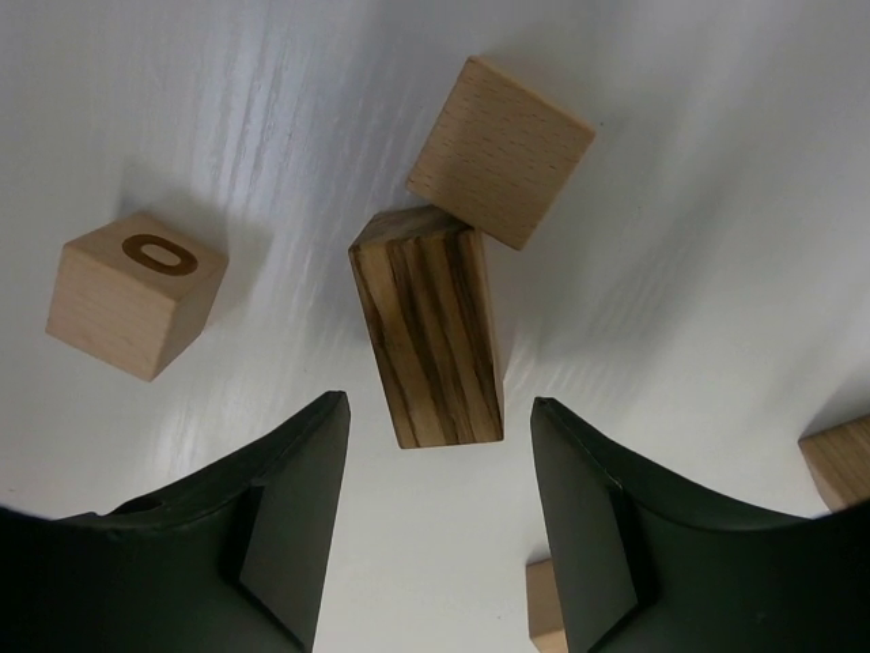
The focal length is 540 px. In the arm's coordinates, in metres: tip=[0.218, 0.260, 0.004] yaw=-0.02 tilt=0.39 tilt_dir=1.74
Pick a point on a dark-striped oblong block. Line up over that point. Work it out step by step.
Dark-striped oblong block: at (424, 328)
Going straight down, the gripper lands at: (434, 410)
Error right in the image ~ -0.002 m
Error up in the image ~ 0.029 m
Image right, in the arm's axes = (cos(yaw), sin(yaw)) = (cos(-0.02), sin(-0.02)) = (1.000, -0.020)
Image up, in the arm's axes = (-sin(yaw), cos(yaw)) = (0.020, 1.000)
Move = error right * image right + error up * image up = -0.002 * (1.000, -0.020) + 0.029 * (0.020, 1.000) = (-0.001, 0.029) m
New position = tip + move = (0.218, 0.260) + (-0.001, 0.029) = (0.217, 0.289) m
Distance to move = sqrt((-0.001)**2 + 0.029**2) = 0.029 m
Lined up already (within 0.02 m)? 0.029 >= 0.02, so no
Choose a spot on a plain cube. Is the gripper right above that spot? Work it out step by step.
Plain cube: at (502, 151)
Going straight down, the gripper lands at: (434, 410)
Error right in the image ~ 0.016 m
Error up in the image ~ 0.069 m
Image right, in the arm's axes = (cos(yaw), sin(yaw)) = (cos(-0.02), sin(-0.02)) = (1.000, -0.020)
Image up, in the arm's axes = (-sin(yaw), cos(yaw)) = (0.020, 1.000)
Move = error right * image right + error up * image up = 0.016 * (1.000, -0.020) + 0.069 * (0.020, 1.000) = (0.017, 0.069) m
New position = tip + move = (0.218, 0.260) + (0.017, 0.069) = (0.235, 0.329) m
Distance to move = sqrt(0.017**2 + 0.069**2) = 0.071 m
Lined up (within 0.02 m)? 0.071 >= 0.02, so no
